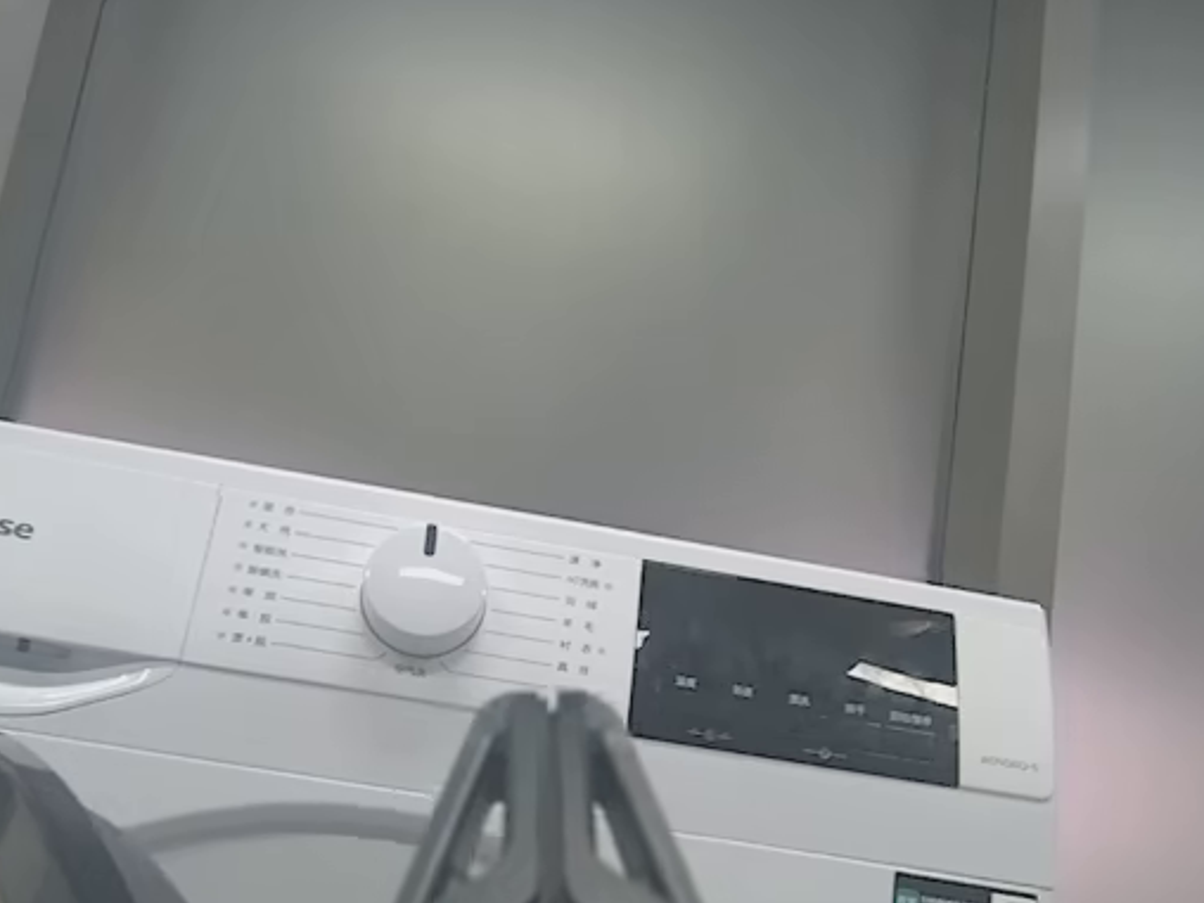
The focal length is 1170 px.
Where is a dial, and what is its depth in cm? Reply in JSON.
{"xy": [425, 596], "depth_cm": 48.4}
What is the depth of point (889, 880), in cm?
49.4
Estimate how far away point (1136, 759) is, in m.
1.485
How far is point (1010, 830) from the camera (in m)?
0.506
